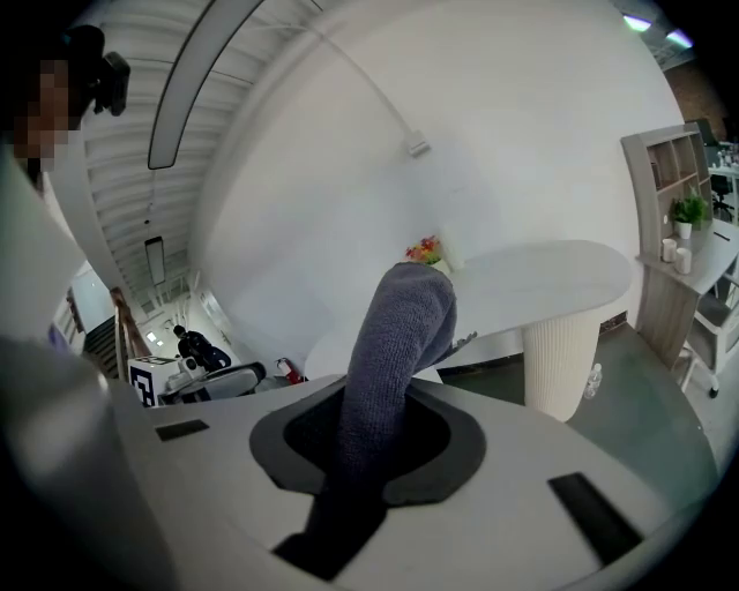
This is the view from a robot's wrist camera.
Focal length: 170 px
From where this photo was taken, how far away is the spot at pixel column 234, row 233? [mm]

1357

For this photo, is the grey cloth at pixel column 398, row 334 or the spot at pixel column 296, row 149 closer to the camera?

grey cloth at pixel column 398, row 334

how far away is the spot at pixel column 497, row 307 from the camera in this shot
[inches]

15.9

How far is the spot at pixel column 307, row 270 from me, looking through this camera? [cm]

118.7

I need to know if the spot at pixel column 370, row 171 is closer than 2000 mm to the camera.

Yes

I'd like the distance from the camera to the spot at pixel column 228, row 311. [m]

2.192

